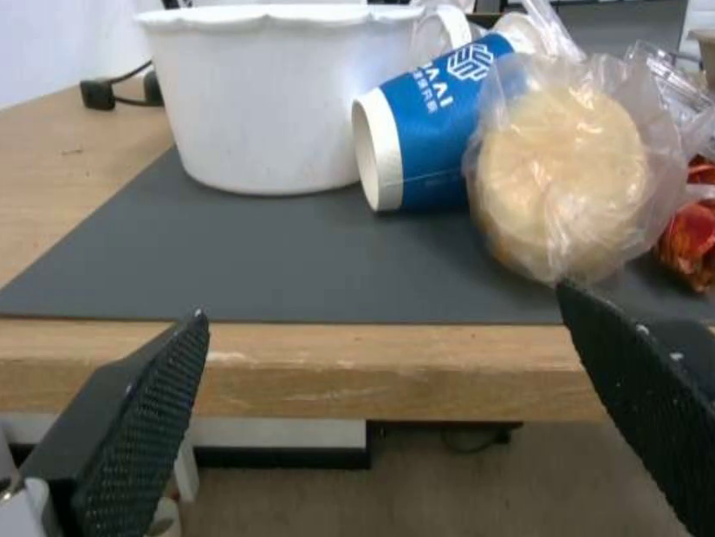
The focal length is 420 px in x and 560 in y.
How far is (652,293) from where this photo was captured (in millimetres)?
210

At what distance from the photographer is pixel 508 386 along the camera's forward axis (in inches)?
6.87

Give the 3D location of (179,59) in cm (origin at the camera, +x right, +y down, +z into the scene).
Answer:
(-11.5, -10.1, 27.2)

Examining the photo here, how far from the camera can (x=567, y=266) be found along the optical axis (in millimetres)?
190

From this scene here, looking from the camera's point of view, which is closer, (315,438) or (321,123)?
(321,123)

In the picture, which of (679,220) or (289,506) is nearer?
(679,220)

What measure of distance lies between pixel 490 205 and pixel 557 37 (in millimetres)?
94

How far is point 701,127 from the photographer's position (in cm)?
21.9

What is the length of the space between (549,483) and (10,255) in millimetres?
1169

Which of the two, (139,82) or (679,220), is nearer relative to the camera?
(679,220)

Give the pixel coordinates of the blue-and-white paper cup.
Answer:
[432, 120]

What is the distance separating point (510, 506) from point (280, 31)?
3.408 ft

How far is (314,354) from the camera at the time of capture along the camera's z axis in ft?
0.58

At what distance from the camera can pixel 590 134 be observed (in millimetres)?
201

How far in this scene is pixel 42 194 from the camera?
1.037 feet

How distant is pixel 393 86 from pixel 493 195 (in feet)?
0.28

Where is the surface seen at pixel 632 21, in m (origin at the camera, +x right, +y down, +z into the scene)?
(1.536, -1.038, 2.423)

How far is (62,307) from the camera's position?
198 mm
